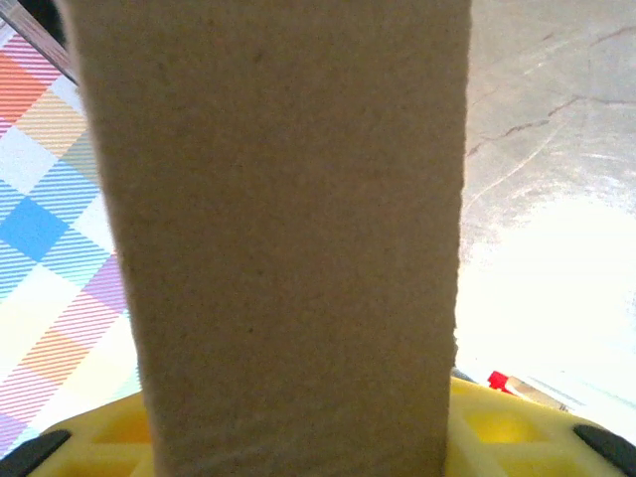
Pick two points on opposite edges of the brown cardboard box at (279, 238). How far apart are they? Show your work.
Actual size: about 4.4 cm
Endpoints: (115, 238), (457, 238)
Apparent size = 457 - 115 = 342 px
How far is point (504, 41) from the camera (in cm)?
9.2
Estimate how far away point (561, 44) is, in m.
0.08
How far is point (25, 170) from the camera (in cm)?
69.2
